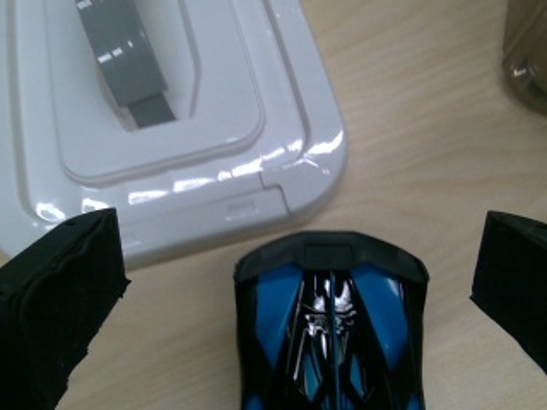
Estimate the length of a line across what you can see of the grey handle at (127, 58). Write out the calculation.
True size ≈ 2.4 cm
Edge pixels: (99, 69), (150, 50)
Size in pixels = √((150 - 99)² + (69 - 50)²) = 54 px
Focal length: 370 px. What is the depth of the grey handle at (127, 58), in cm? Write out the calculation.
Distance = focal length · true size / size in pixels = 370 · 2.4 / 54 = 16.4 cm
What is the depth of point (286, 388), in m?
0.12
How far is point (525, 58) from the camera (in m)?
0.20
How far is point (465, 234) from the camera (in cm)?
16.8
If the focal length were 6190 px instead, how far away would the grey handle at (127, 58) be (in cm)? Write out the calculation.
Distance = focal length · true size / size in pixels = 6190 · 2.4 / 54 = 275.1 cm
